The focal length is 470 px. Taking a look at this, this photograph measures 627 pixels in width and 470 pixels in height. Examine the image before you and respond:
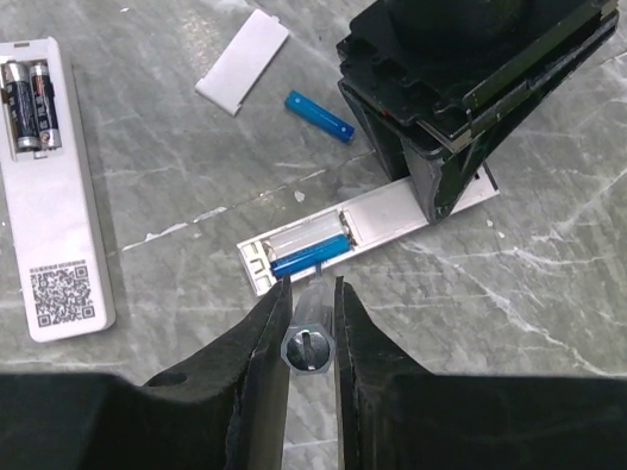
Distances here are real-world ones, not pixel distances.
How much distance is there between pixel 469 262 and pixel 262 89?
0.533 feet

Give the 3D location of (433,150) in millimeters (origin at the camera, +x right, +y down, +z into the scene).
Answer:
(47, -33, 180)

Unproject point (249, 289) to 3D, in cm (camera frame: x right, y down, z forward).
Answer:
(-3.6, 3.1, 26.3)

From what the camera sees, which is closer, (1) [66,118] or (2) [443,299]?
(1) [66,118]

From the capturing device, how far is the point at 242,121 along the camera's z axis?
27.0 cm

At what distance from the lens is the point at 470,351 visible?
0.281m

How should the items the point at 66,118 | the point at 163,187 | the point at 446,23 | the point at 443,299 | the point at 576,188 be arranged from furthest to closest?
1. the point at 576,188
2. the point at 443,299
3. the point at 163,187
4. the point at 66,118
5. the point at 446,23

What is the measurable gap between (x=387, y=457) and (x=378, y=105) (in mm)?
172

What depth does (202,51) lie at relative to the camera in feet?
0.883

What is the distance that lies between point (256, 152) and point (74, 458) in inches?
9.70

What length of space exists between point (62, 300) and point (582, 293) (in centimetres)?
30.4

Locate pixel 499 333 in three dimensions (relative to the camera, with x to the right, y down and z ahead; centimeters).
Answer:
(11.5, 6.1, 28.6)

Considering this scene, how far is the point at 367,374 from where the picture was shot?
0.077 meters

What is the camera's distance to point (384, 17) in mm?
198

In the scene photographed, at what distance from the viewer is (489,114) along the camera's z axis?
0.179m

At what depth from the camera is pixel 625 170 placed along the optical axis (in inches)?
12.25

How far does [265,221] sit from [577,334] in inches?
8.35

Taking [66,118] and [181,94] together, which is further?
[181,94]

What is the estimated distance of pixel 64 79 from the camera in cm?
23.6

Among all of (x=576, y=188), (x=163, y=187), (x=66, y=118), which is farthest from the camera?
(x=576, y=188)

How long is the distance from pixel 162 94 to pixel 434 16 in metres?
0.163

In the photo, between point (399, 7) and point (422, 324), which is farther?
point (422, 324)

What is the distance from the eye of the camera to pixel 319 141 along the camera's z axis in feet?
0.907
